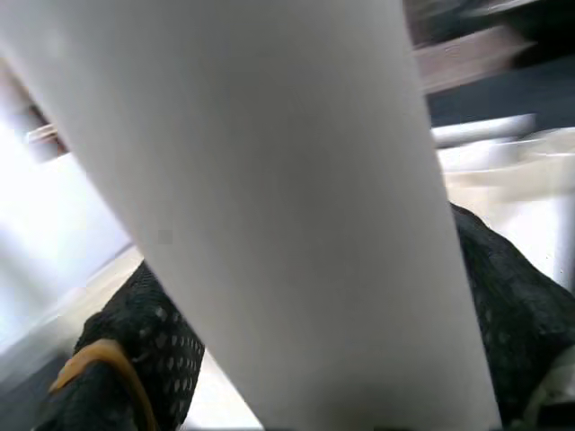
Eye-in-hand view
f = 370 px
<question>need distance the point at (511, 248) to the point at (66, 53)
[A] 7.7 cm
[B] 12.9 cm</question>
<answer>[A]</answer>
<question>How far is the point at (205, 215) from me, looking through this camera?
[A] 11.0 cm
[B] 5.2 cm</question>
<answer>[B]</answer>
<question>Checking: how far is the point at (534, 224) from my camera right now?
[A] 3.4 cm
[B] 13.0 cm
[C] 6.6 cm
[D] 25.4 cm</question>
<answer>[D]</answer>
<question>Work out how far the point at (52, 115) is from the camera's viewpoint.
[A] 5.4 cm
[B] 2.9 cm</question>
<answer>[A]</answer>
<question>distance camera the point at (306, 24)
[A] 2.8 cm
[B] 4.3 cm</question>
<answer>[B]</answer>
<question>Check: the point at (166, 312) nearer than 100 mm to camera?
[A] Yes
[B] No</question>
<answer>[A]</answer>
